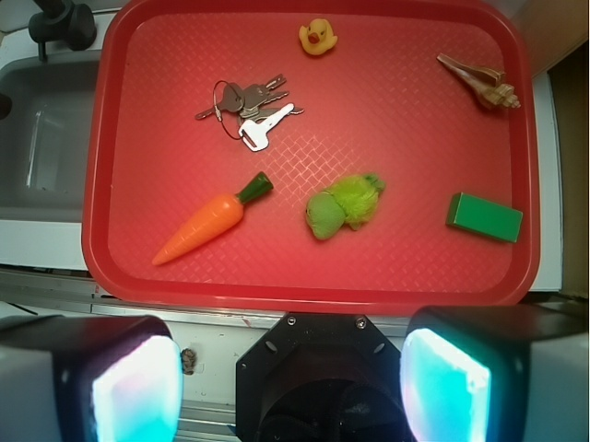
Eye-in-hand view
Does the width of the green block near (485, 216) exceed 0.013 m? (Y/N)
Y
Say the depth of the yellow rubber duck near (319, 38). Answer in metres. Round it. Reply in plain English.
The estimated depth of the yellow rubber duck near (319, 38) from the camera is 0.27 m.
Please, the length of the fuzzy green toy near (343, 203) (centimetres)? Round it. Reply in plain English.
Lengthwise, the fuzzy green toy near (343, 203) comes in at around 8 cm.
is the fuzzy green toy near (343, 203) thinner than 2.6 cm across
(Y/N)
N
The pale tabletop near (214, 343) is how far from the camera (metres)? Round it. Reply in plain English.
In camera coordinates, the pale tabletop near (214, 343) has a depth of 0.27 m.
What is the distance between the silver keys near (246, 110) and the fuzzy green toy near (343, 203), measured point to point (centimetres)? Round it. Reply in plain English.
The distance separating the silver keys near (246, 110) and the fuzzy green toy near (343, 203) is roughly 12 cm.
